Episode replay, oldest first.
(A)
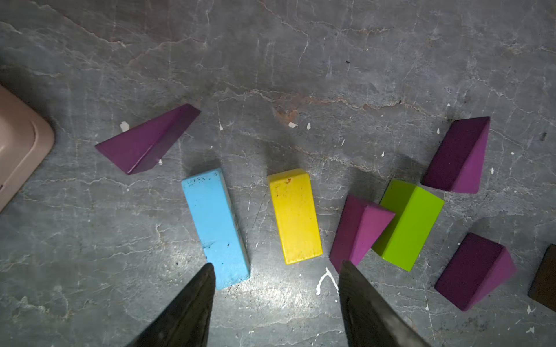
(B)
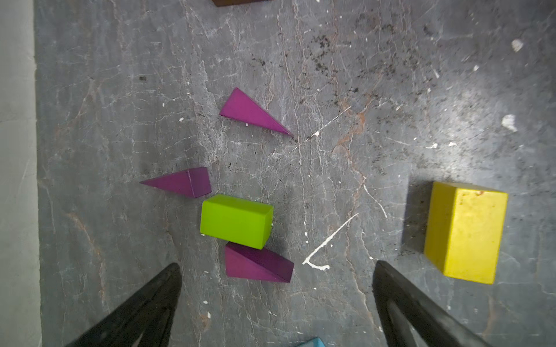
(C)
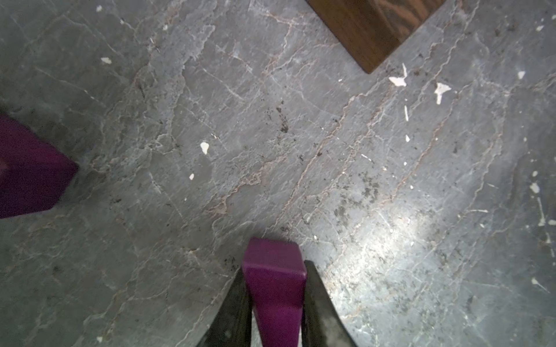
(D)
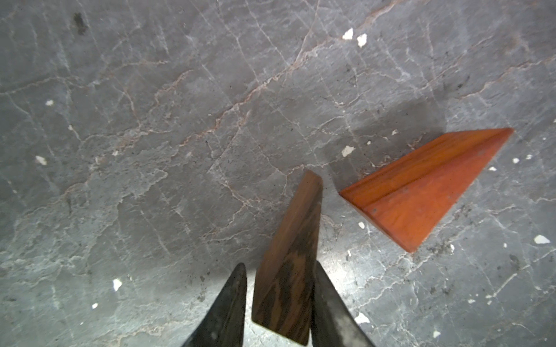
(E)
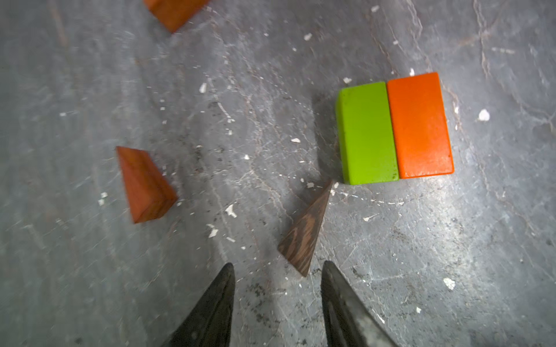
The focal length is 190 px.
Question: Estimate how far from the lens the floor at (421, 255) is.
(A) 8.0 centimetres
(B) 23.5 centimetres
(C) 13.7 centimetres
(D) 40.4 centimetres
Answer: C

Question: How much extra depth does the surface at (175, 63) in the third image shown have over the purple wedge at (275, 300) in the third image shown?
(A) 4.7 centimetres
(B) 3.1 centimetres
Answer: B

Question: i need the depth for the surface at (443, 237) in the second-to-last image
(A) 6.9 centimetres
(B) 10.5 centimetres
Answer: B

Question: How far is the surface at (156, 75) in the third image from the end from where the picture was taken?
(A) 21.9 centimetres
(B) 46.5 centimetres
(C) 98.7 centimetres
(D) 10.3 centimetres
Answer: D

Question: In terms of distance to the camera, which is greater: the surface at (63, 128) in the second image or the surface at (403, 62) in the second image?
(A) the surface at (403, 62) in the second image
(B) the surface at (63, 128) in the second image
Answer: B

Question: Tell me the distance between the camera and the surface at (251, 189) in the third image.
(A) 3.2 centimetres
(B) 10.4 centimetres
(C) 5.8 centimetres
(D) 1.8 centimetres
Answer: B

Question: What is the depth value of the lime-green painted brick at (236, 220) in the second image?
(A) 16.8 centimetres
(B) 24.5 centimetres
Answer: A

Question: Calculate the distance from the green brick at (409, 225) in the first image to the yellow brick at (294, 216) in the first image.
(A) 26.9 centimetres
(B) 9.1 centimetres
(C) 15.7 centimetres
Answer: B

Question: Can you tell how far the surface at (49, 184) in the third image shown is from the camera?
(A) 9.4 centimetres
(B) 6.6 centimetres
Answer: A

